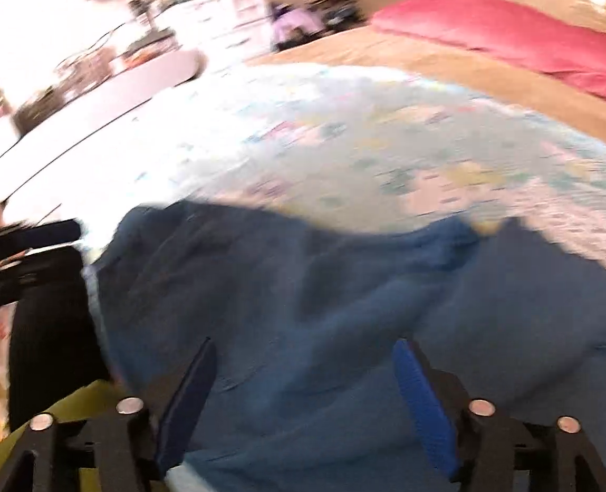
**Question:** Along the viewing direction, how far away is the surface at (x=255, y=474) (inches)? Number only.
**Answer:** 5.4

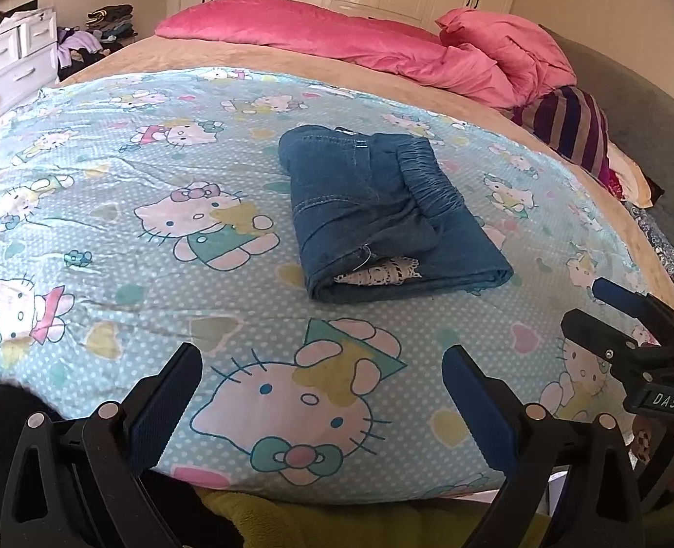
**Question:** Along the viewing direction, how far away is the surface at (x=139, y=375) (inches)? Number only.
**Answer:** 5.6

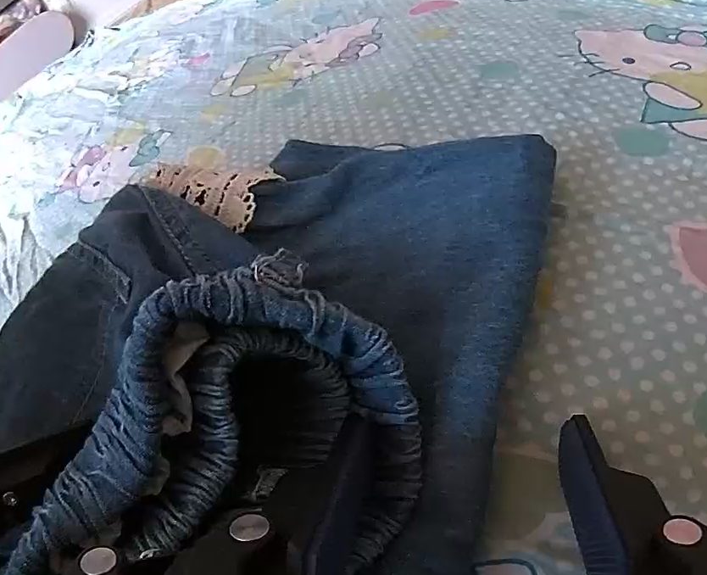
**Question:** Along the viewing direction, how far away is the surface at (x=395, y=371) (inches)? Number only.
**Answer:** 4.3

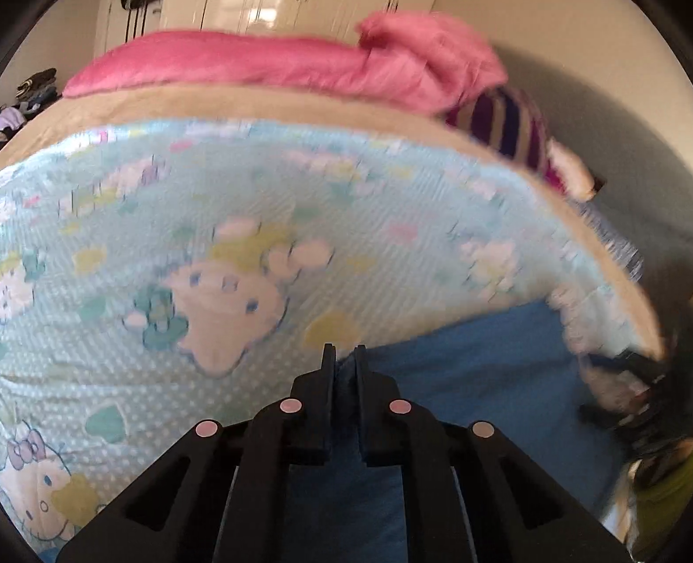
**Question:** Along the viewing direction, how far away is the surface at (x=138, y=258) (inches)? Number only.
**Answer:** 5.7

